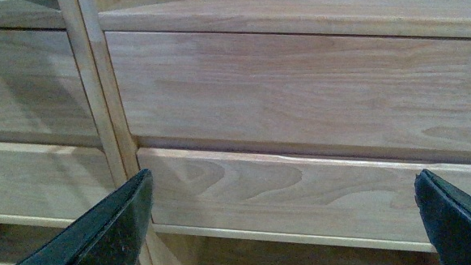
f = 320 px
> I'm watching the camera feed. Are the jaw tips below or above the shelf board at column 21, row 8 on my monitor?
Below
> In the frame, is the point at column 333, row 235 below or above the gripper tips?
Below
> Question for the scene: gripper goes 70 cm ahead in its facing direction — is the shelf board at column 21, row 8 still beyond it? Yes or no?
No
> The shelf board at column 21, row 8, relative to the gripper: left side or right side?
left
